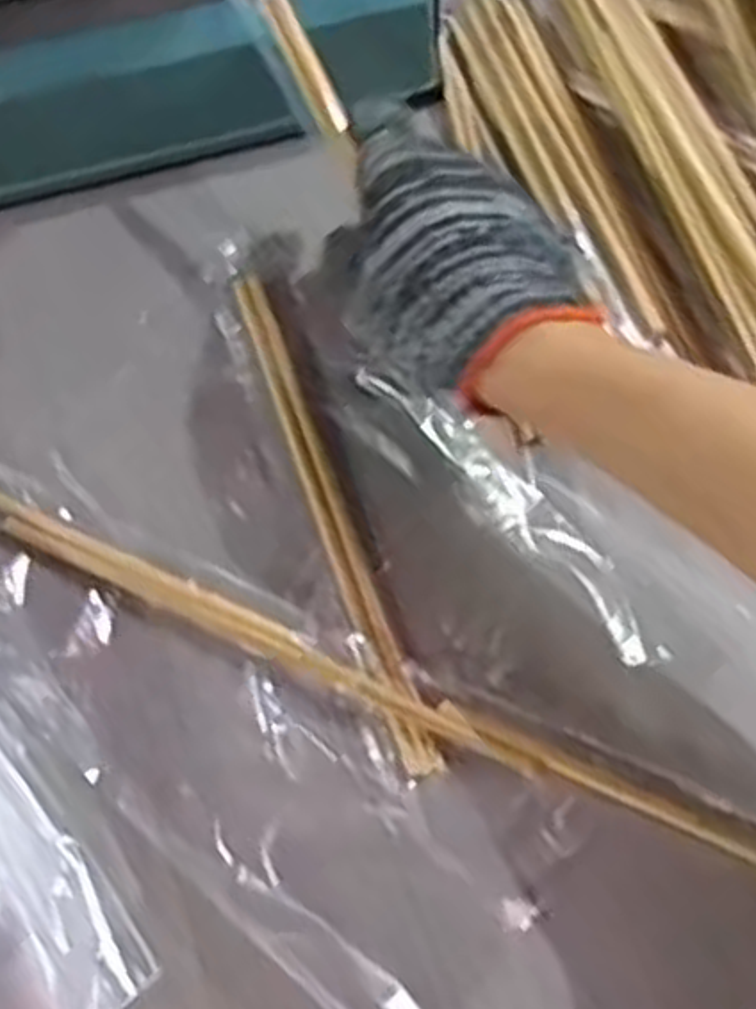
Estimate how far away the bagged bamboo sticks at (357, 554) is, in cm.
45.5
